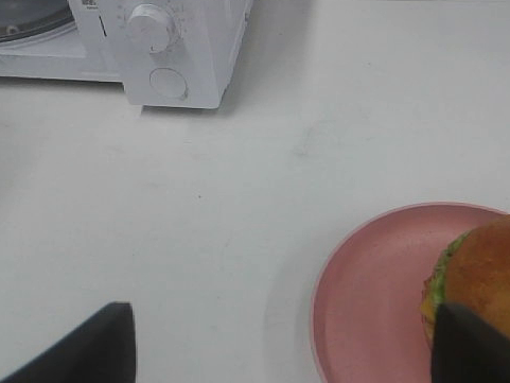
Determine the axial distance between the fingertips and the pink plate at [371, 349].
about 19.5 centimeters
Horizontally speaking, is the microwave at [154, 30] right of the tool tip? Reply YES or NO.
NO
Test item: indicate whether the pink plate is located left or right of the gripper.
right
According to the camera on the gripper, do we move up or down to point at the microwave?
up
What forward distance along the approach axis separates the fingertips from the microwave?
about 36.7 centimeters
